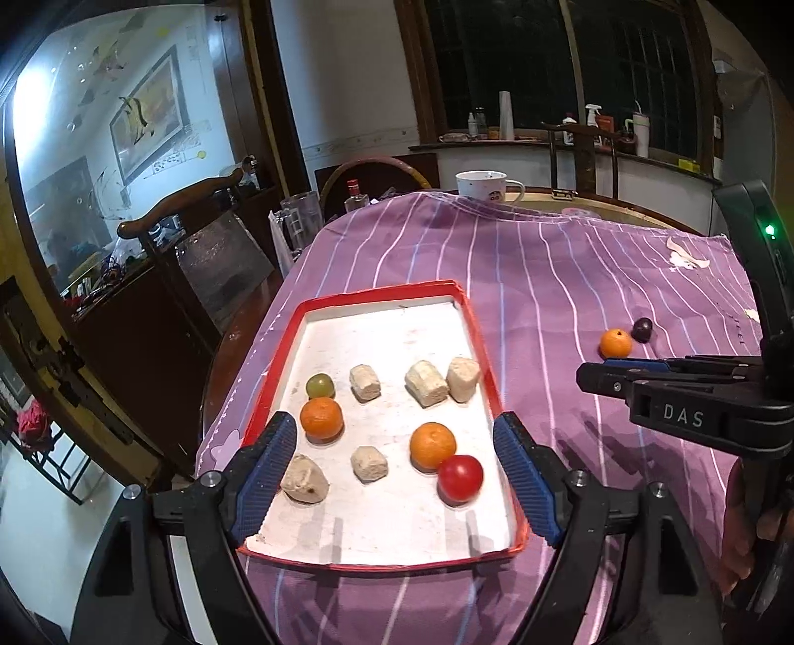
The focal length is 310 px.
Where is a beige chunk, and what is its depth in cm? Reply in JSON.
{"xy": [426, 384], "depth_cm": 24.7}
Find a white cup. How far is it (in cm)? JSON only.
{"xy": [481, 184], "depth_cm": 50.2}
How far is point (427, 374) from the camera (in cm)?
25.2
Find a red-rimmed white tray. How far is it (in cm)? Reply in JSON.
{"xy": [392, 522], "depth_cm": 18.0}
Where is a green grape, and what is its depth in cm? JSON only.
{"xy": [318, 386], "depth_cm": 26.9}
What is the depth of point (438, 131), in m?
1.422
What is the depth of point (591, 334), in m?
0.284
